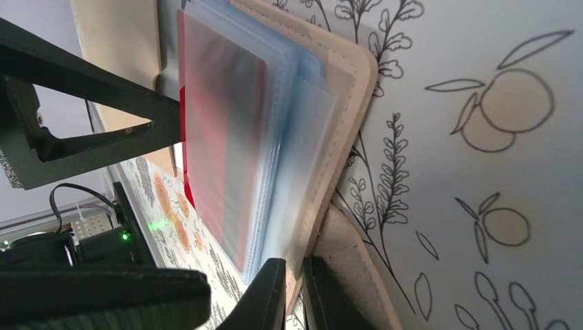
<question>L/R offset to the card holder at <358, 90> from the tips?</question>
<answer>The TCP must translate sideways to align with the card holder at <358, 90>, by 1.2 centimeters right.</answer>
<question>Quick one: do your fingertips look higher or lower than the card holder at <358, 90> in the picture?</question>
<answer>In the picture, the fingertips appear lower than the card holder at <358, 90>.</answer>
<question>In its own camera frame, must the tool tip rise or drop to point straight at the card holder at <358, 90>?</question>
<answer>In image space, the end effector points at the card holder at <358, 90> after moving up.</answer>
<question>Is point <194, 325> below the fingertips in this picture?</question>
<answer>Yes.</answer>
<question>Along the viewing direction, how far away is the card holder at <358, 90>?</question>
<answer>The distance between the camera and the card holder at <358, 90> comes out to 6.3 centimeters.</answer>
